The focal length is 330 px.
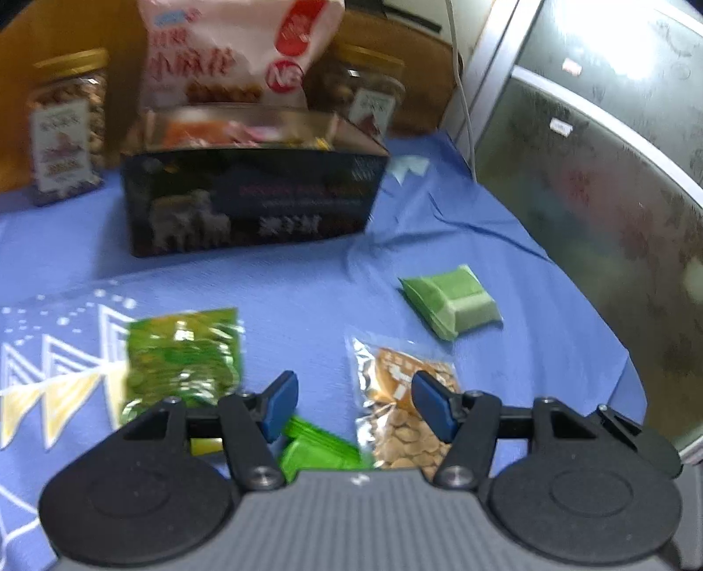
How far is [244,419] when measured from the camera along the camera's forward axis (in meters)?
0.082

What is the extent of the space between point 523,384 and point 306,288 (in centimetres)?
18.0

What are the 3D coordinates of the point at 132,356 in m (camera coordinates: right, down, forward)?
(-0.127, 0.031, 0.149)

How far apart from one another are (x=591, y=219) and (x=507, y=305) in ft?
0.992

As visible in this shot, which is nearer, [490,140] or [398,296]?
[398,296]

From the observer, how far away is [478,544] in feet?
0.133

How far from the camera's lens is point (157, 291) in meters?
0.184

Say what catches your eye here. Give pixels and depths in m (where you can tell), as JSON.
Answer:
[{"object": "dark tin", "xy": [251, 198], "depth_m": 0.217}, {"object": "clear nut packet", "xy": [407, 411]}, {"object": "blue-clothed worktop", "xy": [308, 281], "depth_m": 0.232}]

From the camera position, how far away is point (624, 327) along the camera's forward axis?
0.409 meters

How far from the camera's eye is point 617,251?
1.304 ft

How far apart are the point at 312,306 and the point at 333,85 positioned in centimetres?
29.6

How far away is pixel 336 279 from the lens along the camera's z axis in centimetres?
24.1

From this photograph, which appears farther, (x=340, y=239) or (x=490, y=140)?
(x=490, y=140)

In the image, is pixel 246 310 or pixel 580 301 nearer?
pixel 246 310

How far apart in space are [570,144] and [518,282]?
0.306 meters

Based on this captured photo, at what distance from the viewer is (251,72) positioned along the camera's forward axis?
0.886 feet

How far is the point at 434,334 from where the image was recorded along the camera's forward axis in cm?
23.6

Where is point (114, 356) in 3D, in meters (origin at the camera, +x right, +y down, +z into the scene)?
(-0.140, 0.032, 0.145)
